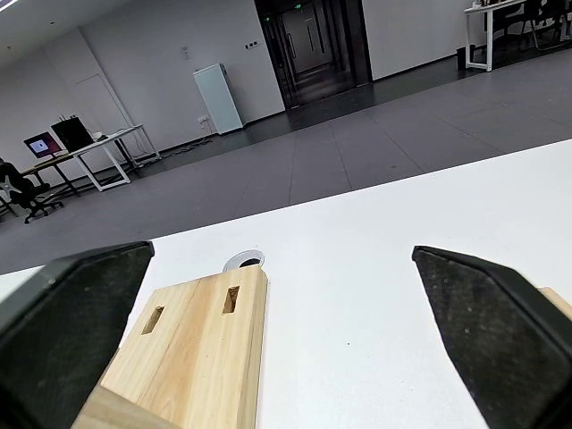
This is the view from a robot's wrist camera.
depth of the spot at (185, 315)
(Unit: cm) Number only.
28.5
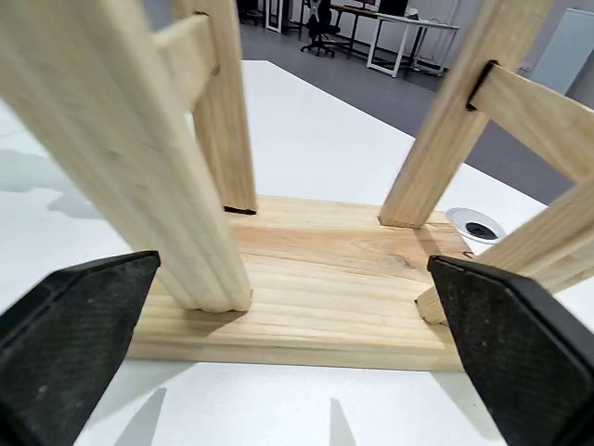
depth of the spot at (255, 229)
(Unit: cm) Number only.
21.6
